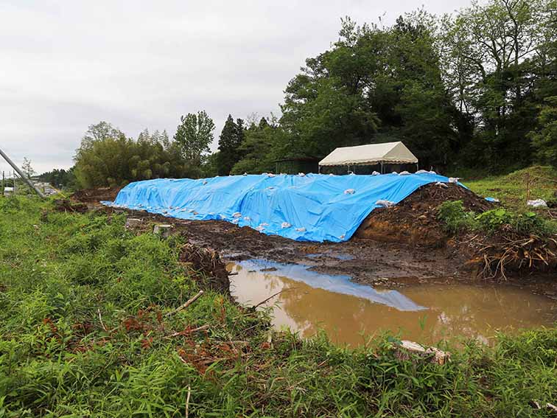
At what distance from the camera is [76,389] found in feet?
5.66

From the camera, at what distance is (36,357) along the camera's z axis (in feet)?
6.29

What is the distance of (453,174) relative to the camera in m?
20.0

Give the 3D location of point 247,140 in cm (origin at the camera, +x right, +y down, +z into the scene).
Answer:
(-249, -552, 2785)

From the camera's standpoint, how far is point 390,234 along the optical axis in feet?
22.1

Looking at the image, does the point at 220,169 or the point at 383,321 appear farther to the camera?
the point at 220,169

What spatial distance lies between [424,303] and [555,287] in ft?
5.90

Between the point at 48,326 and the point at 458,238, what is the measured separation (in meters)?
5.70

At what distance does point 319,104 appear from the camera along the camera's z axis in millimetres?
20371

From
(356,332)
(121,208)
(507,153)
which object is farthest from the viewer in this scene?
(507,153)

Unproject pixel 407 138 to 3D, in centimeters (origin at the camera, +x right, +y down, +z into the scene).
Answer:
(782, -430, 2075)

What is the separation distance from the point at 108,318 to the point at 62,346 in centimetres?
44

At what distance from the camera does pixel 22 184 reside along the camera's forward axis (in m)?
18.4

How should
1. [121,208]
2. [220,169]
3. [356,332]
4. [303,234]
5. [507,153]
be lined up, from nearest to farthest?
[356,332] → [303,234] → [121,208] → [507,153] → [220,169]

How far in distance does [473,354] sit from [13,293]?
334 centimetres

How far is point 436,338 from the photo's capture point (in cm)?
313

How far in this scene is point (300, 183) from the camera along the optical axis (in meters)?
9.92

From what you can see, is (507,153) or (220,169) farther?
(220,169)

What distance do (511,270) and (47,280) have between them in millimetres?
5382

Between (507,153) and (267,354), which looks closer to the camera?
(267,354)

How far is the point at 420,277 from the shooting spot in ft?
15.7

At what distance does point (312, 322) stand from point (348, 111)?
18.4 meters

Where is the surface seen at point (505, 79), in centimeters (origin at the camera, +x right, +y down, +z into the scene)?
(1253, -711, 1865)
